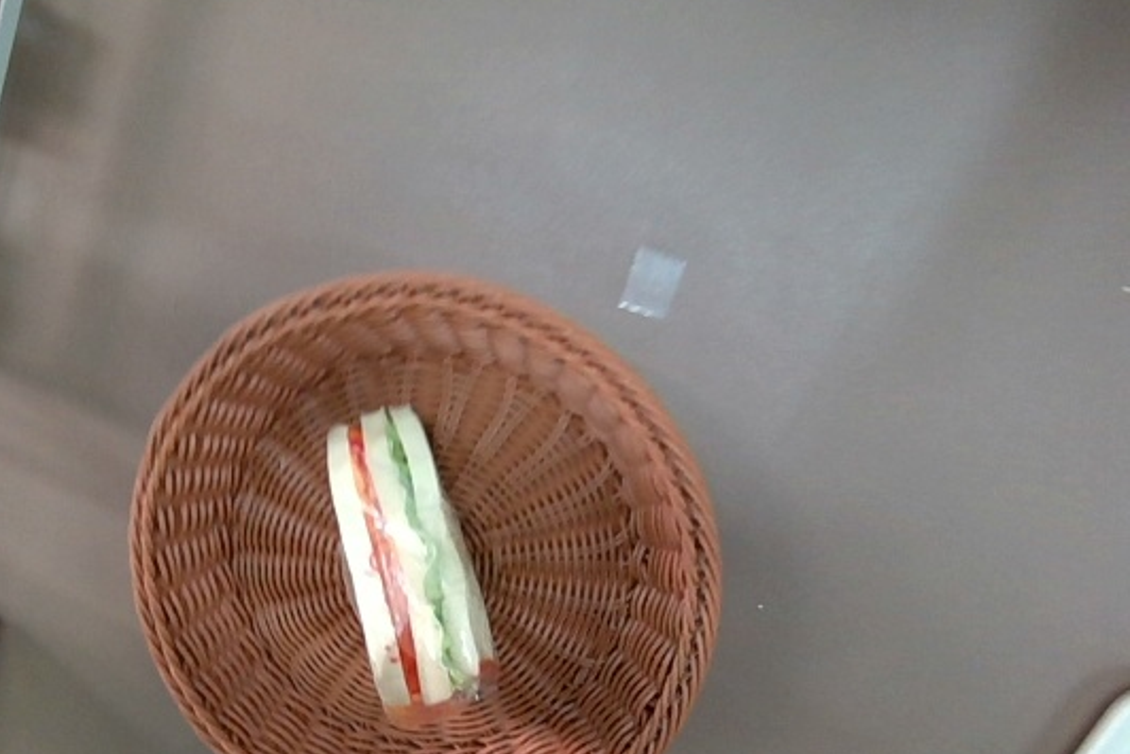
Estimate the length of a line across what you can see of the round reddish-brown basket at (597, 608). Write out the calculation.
Physical size ≈ 29.3 cm
Opposite edges: (130, 563), (718, 563)
Size in the image = 718 - 130 = 588 px
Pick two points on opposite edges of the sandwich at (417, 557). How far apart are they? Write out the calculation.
Physical size ≈ 5.3 cm
Opposite edges: (349, 575), (464, 546)
Size in the image = sqrt((464 - 349)^2 + (575 - 546)^2) = 119 px
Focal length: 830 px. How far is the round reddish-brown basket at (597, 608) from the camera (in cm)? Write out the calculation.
Distance from the camera = focal length * physical size / size in the image = 830 * 29.3 / 588 = 41.4 cm
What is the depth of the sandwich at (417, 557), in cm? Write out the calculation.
Distance from the camera = focal length * physical size / size in the image = 830 * 5.3 / 119 = 37.0 cm
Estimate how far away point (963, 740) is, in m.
0.433
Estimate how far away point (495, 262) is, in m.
0.421
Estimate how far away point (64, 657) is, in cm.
50.7
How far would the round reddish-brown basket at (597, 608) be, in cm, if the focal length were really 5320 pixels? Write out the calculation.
Distance from the camera = focal length * physical size / size in the image = 5320 * 29.3 / 588 = 265.1 cm
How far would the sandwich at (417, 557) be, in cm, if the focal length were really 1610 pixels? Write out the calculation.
Distance from the camera = focal length * physical size / size in the image = 1610 * 5.3 / 119 = 71.7 cm
